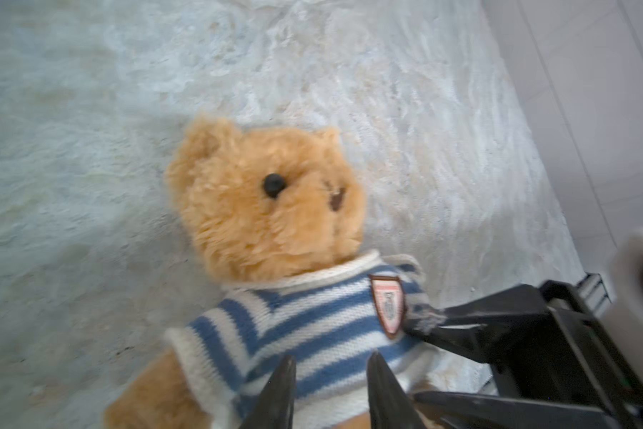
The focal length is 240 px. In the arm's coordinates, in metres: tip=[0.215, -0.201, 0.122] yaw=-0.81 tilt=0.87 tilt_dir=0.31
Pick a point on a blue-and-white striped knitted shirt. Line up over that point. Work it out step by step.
Blue-and-white striped knitted shirt: pixel (308, 316)
Going straight down, the gripper lands at: (301, 354)
Gap right in the image ≈ 0.004 m
Gap up in the image ≈ 0.017 m
Image right, in the arm's axes = (cos(yaw), sin(yaw)) = (cos(-0.81), sin(-0.81)) = (0.689, -0.724)
Image up, in the arm's axes = (-sin(yaw), cos(yaw)) = (0.724, 0.689)
Move = gap right × image right + gap up × image up = 0.004 × (0.689, -0.724) + 0.017 × (0.724, 0.689) = (0.015, 0.009) m
Goal = tip + move = (0.215, -0.201) + (0.015, 0.009) = (0.230, -0.192) m
Length of the move = √(0.015² + 0.009²) = 0.017 m
Lined up before the move (within 0.02 m)? 0.017 < 0.02, so yes
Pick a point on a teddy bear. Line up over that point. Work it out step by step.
Teddy bear: pixel (268, 192)
Going straight down, the gripper lands at: (301, 354)
Gap right in the image ≈ -0.022 m
Gap up in the image ≈ 0.079 m
Image right, in the arm's axes = (cos(yaw), sin(yaw)) = (cos(-0.81), sin(-0.81)) = (0.689, -0.724)
Image up, in the arm's axes = (-sin(yaw), cos(yaw)) = (0.724, 0.689)
Move = gap right × image right + gap up × image up = -0.022 × (0.689, -0.724) + 0.079 × (0.724, 0.689) = (0.042, 0.070) m
Goal = tip + move = (0.215, -0.201) + (0.042, 0.070) = (0.257, -0.131) m
Length of the move = √(0.042² + 0.070²) = 0.082 m
Lined up before the move (within 0.02 m)? 0.082 ≥ 0.02, so no
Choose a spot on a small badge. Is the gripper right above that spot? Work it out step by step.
Small badge: pixel (387, 289)
Going straight down, the gripper lands at: (301, 354)
Gap right in the image ≈ 0.057 m
Gap up in the image ≈ 0.031 m
Image right, in the arm's axes = (cos(yaw), sin(yaw)) = (cos(-0.81), sin(-0.81)) = (0.689, -0.724)
Image up, in the arm's axes = (-sin(yaw), cos(yaw)) = (0.724, 0.689)
Move = gap right × image right + gap up × image up = 0.057 × (0.689, -0.724) + 0.031 × (0.724, 0.689) = (0.062, -0.020) m
Goal = tip + move = (0.215, -0.201) + (0.062, -0.020) = (0.277, -0.221) m
Length of the move = √(0.062² + (-0.020)²) = 0.065 m
Lined up (within 0.02 m)? 0.065 ≥ 0.02, so no
